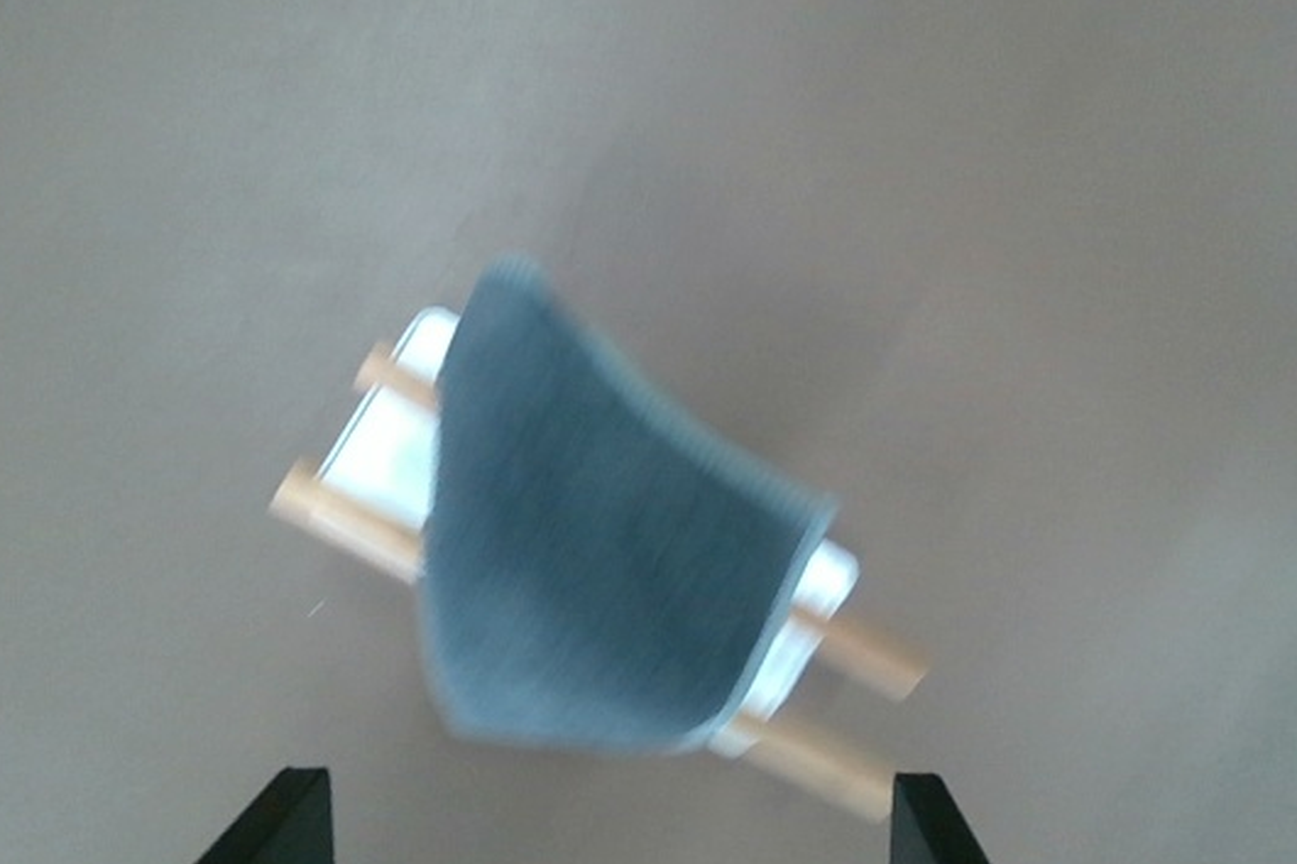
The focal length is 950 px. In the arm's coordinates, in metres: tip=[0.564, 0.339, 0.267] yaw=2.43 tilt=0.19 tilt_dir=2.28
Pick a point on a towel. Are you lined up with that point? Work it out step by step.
Towel: pixel (598, 569)
Going straight down, the gripper lands at: (565, 586)
Error right in the image ≈ 0.010 m
Error up in the image ≈ 0.004 m
Image right, in the arm's axes = (cos(yaw), sin(yaw)) = (cos(2.43), sin(2.43)) = (-0.757, 0.653)
Image up, in the arm's axes = (-sin(yaw), cos(yaw)) = (-0.653, -0.757)
Move = error right × image right + error up × image up = 0.010 × (-0.757, 0.653) + 0.004 × (-0.653, -0.757) = (-0.010, 0.004) m
Target = tip + move = (0.564, 0.339) + (-0.010, 0.004) = (0.554, 0.343) m
Length of the move = √((-0.010)² + 0.004²) = 0.011 m
Lined up (within 0.02 m)? 0.011 < 0.02, so yes
